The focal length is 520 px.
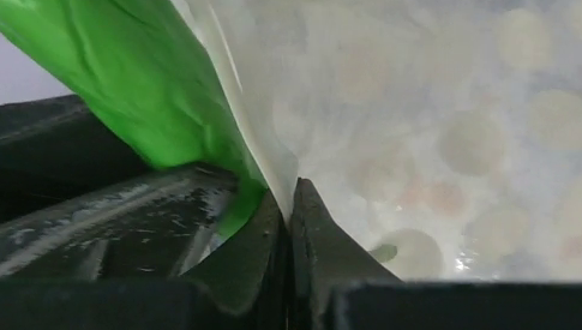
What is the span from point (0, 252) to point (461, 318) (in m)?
0.124

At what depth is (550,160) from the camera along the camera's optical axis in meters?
0.350

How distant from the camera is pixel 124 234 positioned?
12.6cm

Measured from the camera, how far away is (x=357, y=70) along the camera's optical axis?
44.4 cm

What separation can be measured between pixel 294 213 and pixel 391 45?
332 mm

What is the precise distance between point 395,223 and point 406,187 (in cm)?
3.2

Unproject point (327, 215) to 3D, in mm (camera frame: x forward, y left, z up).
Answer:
(116, -8, -11)

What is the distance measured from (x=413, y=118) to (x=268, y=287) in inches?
14.05

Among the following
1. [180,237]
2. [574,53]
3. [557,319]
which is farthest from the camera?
[574,53]

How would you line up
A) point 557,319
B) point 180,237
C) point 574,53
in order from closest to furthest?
point 557,319 → point 180,237 → point 574,53

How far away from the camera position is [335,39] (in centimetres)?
45.1

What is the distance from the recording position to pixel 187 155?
13.5 centimetres

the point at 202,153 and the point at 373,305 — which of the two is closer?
the point at 373,305

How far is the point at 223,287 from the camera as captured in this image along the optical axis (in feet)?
0.255

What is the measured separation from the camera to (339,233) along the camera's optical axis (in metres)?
0.103

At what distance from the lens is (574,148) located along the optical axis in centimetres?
33.9

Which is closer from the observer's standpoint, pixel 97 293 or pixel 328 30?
pixel 97 293

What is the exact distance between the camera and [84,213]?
12.5 centimetres

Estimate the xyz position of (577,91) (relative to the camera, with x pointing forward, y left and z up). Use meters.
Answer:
(0.334, -0.188, 0.048)

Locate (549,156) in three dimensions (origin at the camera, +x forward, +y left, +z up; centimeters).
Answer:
(35.0, -17.5, 0.6)

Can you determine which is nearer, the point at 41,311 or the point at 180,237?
the point at 41,311

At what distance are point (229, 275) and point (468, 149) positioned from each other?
33.7 centimetres

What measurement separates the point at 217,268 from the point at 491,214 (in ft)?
1.095
